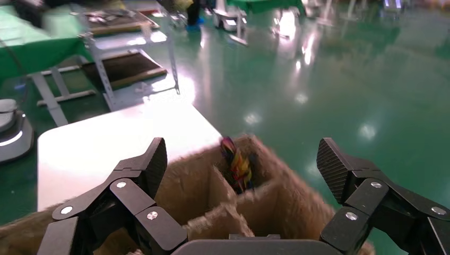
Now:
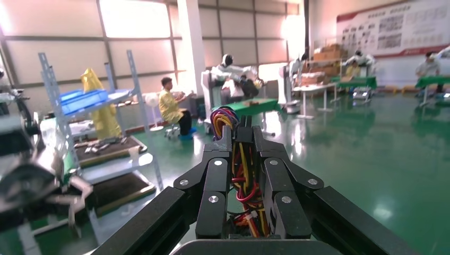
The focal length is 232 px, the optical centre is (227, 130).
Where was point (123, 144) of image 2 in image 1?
[132, 19]
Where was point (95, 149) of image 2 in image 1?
[102, 19]
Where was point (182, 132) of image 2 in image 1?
[189, 21]
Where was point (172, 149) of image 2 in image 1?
[178, 39]
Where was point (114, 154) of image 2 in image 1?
[124, 27]
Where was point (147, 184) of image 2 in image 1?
[158, 66]
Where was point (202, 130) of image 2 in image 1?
[211, 23]
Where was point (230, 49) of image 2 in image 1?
out of view
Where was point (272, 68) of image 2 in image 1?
out of view
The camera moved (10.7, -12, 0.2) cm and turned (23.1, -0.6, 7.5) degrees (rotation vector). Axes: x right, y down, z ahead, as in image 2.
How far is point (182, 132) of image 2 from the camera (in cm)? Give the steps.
Match in image 1: (189, 21)
Lens distortion: small
Corrected for the turn = (189, 21) rotated by (-23.1, 0.6, -7.5) degrees = (188, 127)
Shift in x = 188 − 182 = 6 px, too small to triangulate
Estimated depth ≈ 512.4 cm
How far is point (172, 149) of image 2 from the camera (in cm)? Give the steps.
Match in image 1: (178, 39)
Lens distortion: small
Corrected for the turn = (178, 39) rotated by (-23.1, 0.6, -7.5) degrees = (179, 143)
Shift in x = 179 − 172 = 7 px, too small to triangulate
Estimated depth ≈ 428.1 cm
